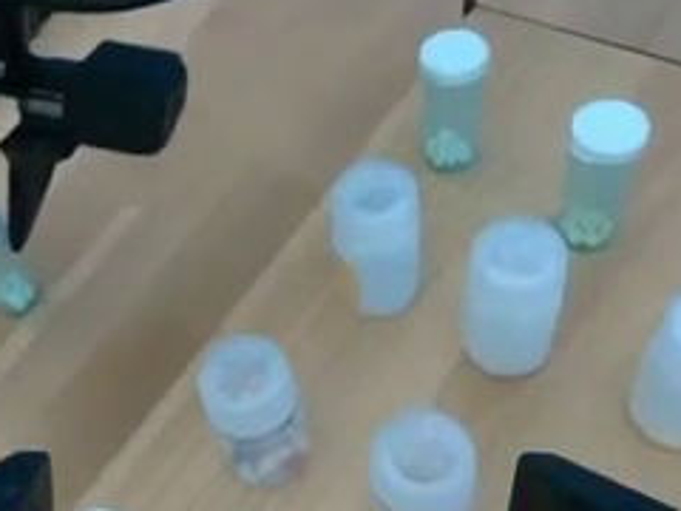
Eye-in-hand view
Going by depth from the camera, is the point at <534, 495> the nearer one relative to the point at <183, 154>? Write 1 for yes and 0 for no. 1
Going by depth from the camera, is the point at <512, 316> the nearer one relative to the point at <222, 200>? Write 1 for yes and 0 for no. 1
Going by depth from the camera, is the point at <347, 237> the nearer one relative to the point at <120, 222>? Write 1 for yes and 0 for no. 1
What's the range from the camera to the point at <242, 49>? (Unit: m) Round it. roughly 0.56 meters
